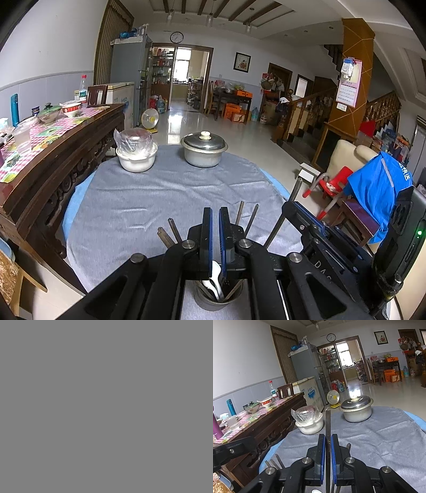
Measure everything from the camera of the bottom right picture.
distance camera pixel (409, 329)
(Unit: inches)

120.8 inches

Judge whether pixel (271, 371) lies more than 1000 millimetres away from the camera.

yes

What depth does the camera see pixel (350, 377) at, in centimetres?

496.6 centimetres

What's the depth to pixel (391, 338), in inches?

139.6 inches

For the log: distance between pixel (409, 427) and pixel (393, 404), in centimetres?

189.6 centimetres

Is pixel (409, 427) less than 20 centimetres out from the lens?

no

